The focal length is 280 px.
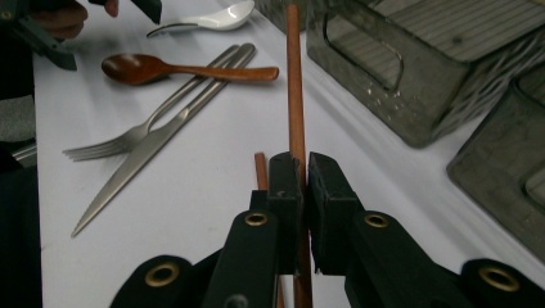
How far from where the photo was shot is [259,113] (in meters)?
0.24

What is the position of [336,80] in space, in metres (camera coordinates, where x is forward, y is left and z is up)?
(0.252, -0.058, 0.067)

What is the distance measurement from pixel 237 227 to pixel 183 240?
0.438 feet

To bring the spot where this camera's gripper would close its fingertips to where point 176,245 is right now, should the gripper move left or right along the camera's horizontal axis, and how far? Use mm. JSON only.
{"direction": "left", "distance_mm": 71}

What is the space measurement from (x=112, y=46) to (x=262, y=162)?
25.2cm

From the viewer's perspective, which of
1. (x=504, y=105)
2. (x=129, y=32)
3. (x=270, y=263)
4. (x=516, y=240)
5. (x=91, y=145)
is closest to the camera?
(x=270, y=263)

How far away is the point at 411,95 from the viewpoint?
18.0 cm

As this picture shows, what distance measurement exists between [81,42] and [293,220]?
38.5 cm

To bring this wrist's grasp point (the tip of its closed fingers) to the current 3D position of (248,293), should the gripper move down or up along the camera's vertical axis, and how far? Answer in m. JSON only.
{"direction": "down", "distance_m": 0.017}

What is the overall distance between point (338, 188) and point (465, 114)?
172mm

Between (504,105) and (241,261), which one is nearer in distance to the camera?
(241,261)

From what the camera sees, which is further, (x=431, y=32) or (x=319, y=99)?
(x=431, y=32)

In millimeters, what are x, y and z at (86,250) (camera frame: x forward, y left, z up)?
(185, 124, -65)

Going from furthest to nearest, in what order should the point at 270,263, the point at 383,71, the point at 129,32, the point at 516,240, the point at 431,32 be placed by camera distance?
the point at 129,32, the point at 431,32, the point at 383,71, the point at 516,240, the point at 270,263

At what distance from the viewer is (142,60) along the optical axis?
10.90 inches

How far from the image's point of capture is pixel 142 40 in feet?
1.08

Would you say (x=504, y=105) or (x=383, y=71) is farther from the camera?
(x=383, y=71)

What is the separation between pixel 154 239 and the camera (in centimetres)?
18.5

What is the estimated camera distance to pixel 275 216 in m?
0.07

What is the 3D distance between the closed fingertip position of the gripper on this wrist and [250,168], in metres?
0.10

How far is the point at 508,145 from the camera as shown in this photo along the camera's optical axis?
0.466ft

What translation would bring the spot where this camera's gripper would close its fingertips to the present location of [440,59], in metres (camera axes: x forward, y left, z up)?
(0.038, -0.082, 0.058)

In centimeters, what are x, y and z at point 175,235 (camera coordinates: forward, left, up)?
(18.5, 6.4, -5.4)

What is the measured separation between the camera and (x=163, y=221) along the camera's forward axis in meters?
0.19

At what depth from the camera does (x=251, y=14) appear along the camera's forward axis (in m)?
0.34

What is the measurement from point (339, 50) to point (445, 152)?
112mm

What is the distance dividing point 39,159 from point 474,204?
335 millimetres
